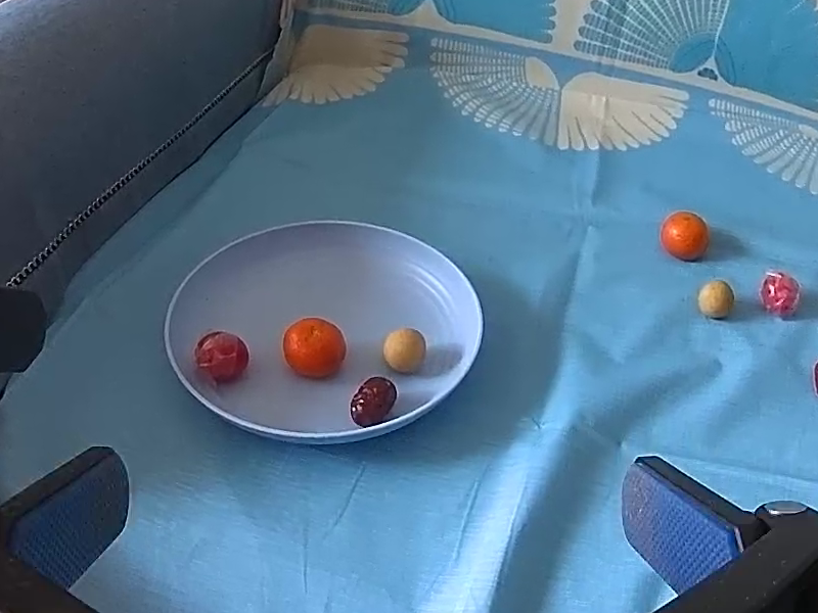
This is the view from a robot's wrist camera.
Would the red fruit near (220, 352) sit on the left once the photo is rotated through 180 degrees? No
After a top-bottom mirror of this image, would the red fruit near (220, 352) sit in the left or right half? Left
